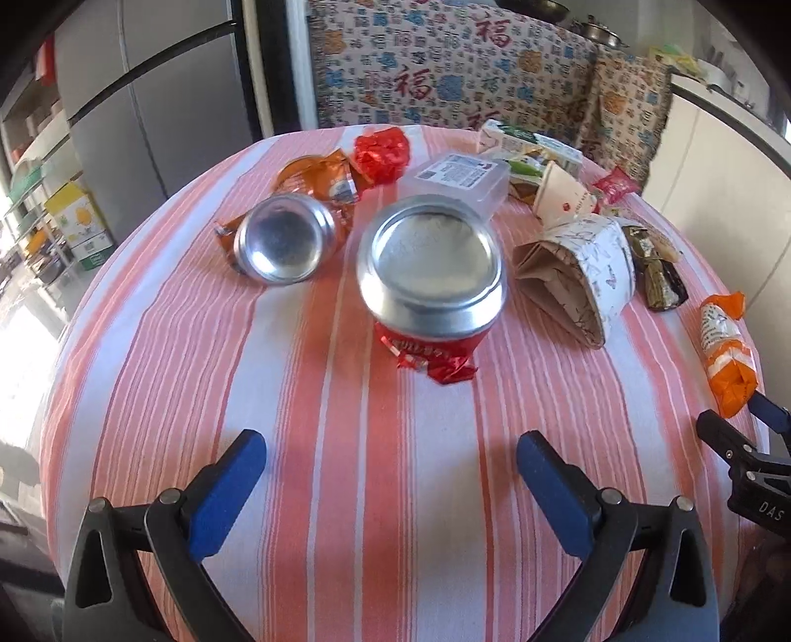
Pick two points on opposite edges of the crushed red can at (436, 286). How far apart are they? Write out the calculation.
Physical span ≈ 5.4 cm
Endpoints: (358, 253), (499, 313)
Apparent span = √((499 − 358)² + (313 − 253)²) = 153 px
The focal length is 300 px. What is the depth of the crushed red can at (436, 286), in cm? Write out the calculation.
Distance = focal length × physical span ÷ apparent span = 300 × 5.4 ÷ 153 = 10.6 cm
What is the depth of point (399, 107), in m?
0.731
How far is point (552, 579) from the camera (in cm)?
7.7
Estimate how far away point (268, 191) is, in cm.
22.8
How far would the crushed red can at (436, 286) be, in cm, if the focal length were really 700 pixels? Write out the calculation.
Distance = focal length × physical span ÷ apparent span = 700 × 5.4 ÷ 153 = 24.7 cm
